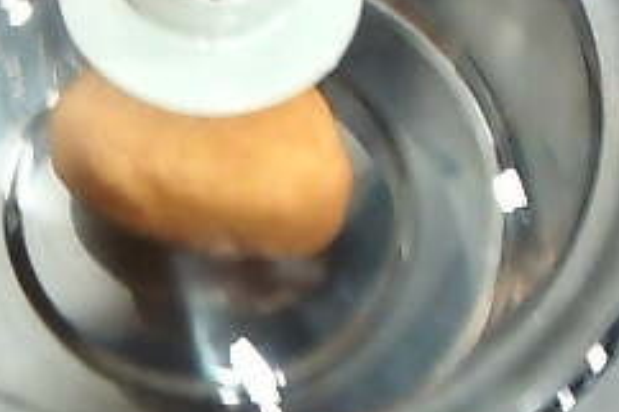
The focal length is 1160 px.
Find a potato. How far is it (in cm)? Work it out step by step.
Pixel: (205, 170)
Edge pixels: (53, 155), (354, 179)
Size in the image = √((354 − 53)² + (179 − 155)²) = 302 px
Actual size ≈ 8.8 cm
Depth = focal length × actual size / size in the image = 1160 × 8.8 / 302 = 33.8 cm
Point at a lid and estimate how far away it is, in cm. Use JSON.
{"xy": [216, 111], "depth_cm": 26.7}
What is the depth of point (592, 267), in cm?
27.7
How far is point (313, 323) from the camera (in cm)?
38.9
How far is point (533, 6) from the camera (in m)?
0.329
